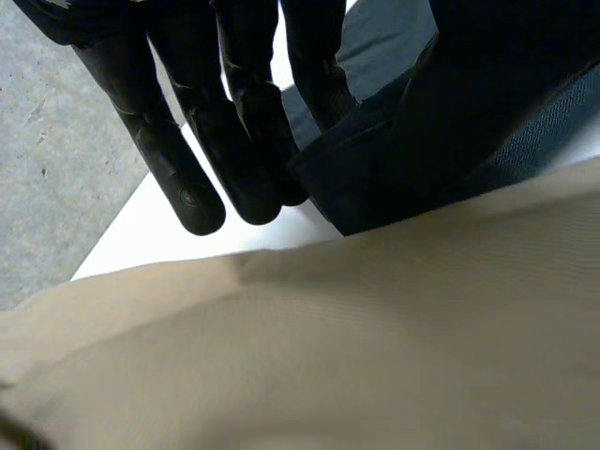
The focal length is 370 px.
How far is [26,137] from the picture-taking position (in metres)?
0.44

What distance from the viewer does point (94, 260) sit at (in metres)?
0.47

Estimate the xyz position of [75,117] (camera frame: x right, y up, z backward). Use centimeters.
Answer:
(-28.5, 14.0, -46.2)

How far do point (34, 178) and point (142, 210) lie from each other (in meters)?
0.14

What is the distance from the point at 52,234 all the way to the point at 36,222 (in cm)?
2.4

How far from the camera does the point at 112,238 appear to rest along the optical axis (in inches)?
18.28

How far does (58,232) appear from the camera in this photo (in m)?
0.47

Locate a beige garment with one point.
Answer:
(375,338)

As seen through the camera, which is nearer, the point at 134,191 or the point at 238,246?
the point at 238,246

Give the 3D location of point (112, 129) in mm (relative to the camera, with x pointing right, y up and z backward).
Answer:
(-252, 132, -489)

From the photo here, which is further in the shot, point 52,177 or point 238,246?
point 52,177

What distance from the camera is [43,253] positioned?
470 mm

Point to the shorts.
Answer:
(532, 139)

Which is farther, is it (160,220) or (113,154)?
(113,154)

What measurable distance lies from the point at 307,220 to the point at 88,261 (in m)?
0.39

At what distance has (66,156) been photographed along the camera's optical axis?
0.46m

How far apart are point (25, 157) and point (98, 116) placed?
98 mm

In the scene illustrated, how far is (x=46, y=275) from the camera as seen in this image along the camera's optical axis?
47.5 centimetres

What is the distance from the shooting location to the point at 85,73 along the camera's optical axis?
1.504 ft
